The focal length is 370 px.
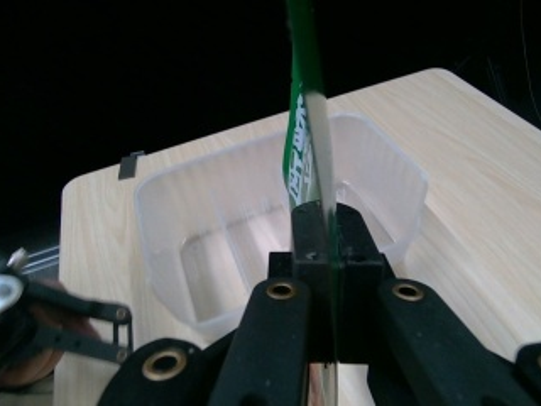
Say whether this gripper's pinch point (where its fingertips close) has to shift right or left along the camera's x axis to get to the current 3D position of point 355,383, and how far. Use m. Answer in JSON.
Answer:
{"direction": "right", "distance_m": 0.054}

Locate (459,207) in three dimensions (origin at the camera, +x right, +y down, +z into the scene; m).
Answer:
(0.207, 0.005, 0.394)

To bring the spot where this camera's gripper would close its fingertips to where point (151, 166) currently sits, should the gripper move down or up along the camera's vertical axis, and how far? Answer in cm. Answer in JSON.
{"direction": "up", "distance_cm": 5.6}

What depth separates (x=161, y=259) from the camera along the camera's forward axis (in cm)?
33.4

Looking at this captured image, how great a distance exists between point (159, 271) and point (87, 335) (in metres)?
0.107

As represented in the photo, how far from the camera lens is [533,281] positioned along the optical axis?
1.068ft

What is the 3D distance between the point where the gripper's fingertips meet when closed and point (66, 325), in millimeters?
168

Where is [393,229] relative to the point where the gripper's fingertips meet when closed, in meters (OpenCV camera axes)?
(0.114, 0.021, 0.264)

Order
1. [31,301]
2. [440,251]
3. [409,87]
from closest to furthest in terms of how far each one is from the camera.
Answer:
1. [31,301]
2. [440,251]
3. [409,87]

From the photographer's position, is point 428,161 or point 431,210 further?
point 428,161

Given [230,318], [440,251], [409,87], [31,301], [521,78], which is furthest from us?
[521,78]

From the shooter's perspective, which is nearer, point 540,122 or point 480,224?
point 480,224

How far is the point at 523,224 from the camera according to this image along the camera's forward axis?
1.211 ft

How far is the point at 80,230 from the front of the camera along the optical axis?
1.432 feet

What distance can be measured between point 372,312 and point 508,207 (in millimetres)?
394

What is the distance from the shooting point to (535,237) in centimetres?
35.6

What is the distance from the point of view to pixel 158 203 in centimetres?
35.5

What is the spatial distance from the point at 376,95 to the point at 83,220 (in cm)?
44.2

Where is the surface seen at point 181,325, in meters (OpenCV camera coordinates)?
(-0.081, 0.113, 0.340)

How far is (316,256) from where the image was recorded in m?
0.078

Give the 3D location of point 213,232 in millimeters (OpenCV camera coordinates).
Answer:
(-62, 32, 408)

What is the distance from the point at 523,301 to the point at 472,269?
48 mm

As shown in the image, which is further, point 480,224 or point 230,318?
point 480,224

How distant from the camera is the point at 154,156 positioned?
51.8 cm

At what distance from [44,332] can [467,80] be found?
1.535m

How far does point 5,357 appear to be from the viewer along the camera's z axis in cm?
18.8

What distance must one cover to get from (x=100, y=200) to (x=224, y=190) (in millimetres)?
184
